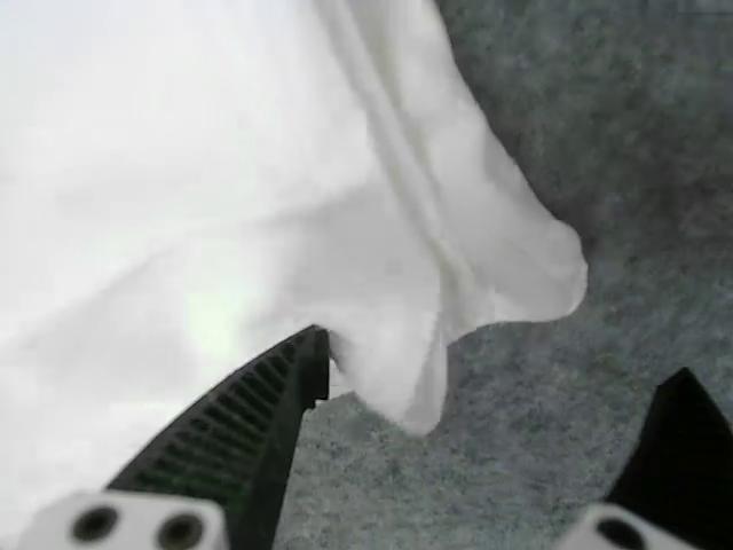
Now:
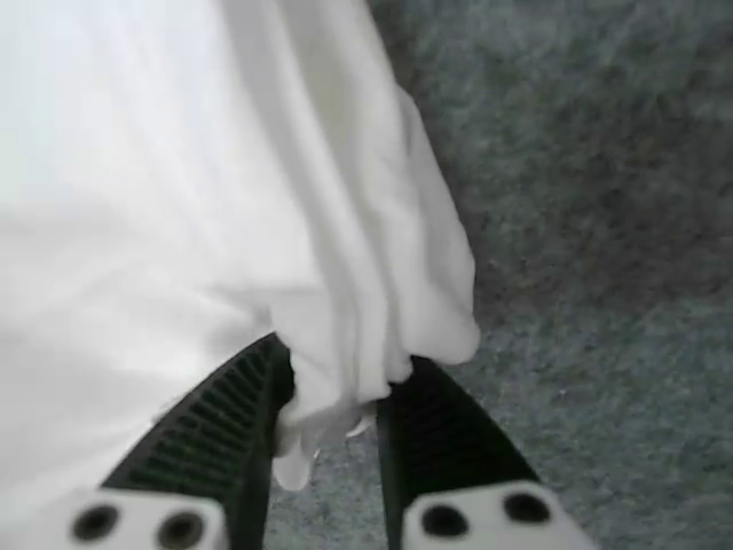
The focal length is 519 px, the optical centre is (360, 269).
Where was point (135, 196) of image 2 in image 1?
[228, 134]
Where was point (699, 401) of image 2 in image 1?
out of view
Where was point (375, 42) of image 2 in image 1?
out of view
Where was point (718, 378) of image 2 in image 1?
out of view
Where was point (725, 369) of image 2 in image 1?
out of view
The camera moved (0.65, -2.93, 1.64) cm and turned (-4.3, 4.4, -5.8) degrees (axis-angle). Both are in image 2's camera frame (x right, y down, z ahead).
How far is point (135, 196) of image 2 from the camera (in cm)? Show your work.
In image 1: (228, 134)
Lens distortion: small
Corrected for the turn = (228, 134) rotated by (4.3, -4.4, 5.8) degrees = (198, 73)
Shift in y = 73 − 196 = -123 px
Pixels from centre = 73 − 269 = -196 px
Depth = (focal length × move down − pixels from centre × move ahead) ÷ shift = (519 × (-2.93) − (-196) × 1.64) ÷ (-123) = (-1520.67 − (-321.44)) ÷ (-123) = -1199.23 ÷ (-123) = 9.7 cm
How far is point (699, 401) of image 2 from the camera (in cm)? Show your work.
In image 1: out of view, so can't triangulate
Depth by eye ≈ 13.0 cm
